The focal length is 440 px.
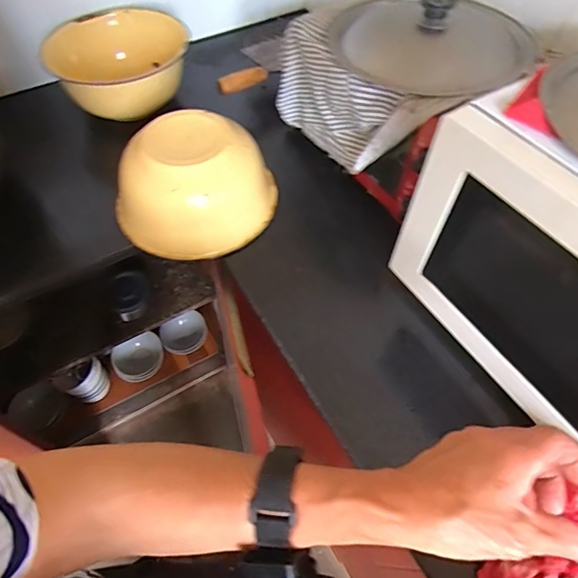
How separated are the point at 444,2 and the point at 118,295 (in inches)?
30.74

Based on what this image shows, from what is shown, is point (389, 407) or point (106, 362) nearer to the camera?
point (389, 407)

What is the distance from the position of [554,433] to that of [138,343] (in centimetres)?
111.6

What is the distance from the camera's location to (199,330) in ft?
4.281

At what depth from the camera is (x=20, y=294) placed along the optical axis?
590 mm

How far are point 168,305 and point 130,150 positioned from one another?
1.545 feet

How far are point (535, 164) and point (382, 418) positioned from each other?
31.2 cm

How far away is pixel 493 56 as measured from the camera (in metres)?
0.540

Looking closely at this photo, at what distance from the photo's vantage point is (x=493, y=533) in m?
0.254

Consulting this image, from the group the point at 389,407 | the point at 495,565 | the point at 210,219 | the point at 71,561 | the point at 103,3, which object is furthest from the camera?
the point at 103,3

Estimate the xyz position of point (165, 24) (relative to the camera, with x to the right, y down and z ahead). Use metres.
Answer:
(-0.236, -0.503, 0.799)

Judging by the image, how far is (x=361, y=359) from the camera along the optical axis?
0.557 meters

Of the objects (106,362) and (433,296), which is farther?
(106,362)

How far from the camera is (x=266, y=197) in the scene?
645 mm

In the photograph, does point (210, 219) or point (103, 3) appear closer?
point (210, 219)

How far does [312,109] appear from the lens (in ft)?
2.228

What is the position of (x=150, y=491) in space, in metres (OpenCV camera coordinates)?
(-0.086, 0.124, 0.274)

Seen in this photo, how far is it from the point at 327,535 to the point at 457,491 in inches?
3.13

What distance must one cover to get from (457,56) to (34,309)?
0.880 meters

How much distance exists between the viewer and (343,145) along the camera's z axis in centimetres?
64.6

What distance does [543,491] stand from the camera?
1.034 ft

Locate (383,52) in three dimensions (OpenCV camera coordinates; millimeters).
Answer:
(117, -295, 541)

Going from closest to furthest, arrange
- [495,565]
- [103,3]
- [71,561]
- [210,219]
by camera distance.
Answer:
[71,561]
[495,565]
[210,219]
[103,3]
